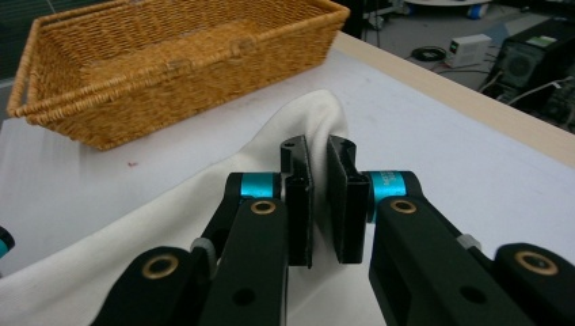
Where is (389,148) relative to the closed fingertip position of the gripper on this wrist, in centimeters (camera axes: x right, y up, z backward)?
(10.1, 2.1, -20.3)

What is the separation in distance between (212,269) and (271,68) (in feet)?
1.217

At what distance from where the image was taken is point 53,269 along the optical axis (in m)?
0.208

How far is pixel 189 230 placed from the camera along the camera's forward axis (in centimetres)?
24.3

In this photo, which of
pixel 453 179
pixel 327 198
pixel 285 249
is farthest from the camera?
pixel 453 179

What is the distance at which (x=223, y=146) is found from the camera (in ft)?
1.114

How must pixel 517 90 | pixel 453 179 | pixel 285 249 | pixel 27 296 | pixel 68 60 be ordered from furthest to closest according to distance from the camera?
pixel 517 90
pixel 68 60
pixel 453 179
pixel 27 296
pixel 285 249

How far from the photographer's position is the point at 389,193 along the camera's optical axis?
8.5 cm

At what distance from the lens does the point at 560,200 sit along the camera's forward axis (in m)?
0.251

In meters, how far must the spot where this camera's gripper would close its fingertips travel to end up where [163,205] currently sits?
0.171

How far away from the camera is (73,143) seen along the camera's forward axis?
367mm

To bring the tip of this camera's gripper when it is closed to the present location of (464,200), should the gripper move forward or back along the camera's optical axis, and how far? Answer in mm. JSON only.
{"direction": "forward", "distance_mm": 147}

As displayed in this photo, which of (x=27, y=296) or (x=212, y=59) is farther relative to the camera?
(x=212, y=59)

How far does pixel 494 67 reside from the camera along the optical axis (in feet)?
4.248

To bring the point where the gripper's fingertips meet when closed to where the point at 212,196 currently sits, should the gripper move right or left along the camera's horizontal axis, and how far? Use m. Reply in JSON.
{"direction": "left", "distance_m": 0.073}

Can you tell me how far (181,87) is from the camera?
13.42 inches

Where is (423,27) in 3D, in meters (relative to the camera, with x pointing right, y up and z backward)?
(1.039, 1.023, -2.228)

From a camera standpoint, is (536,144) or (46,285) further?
(536,144)

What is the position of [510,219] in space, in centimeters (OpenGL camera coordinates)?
(18.5, -4.7, -24.2)

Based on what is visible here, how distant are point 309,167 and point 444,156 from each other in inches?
10.09

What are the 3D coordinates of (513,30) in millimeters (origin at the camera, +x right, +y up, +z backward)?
(1591, 927, -2057)

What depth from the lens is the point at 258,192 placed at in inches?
3.49

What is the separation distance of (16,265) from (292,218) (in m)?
0.291

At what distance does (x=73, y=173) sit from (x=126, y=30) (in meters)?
0.317

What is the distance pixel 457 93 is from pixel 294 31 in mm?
230

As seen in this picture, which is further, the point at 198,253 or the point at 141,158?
the point at 141,158

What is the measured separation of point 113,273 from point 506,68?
1556 millimetres
